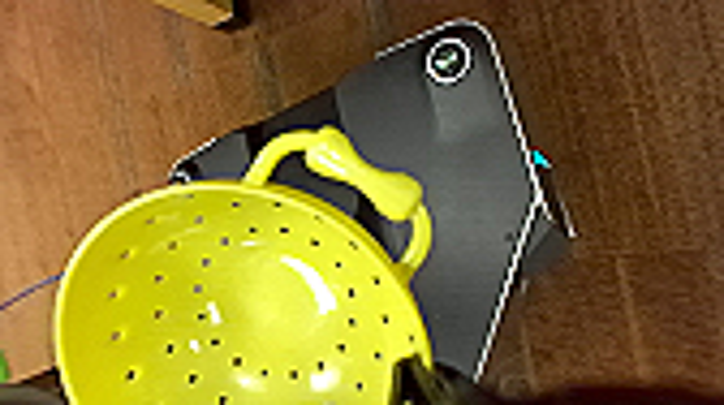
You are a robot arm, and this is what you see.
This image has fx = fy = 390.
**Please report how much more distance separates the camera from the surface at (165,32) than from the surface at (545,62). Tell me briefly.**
Around 44.1cm, I think.

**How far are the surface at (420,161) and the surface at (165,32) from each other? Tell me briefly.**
Just about 99.5cm.

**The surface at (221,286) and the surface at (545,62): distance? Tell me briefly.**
71.4cm

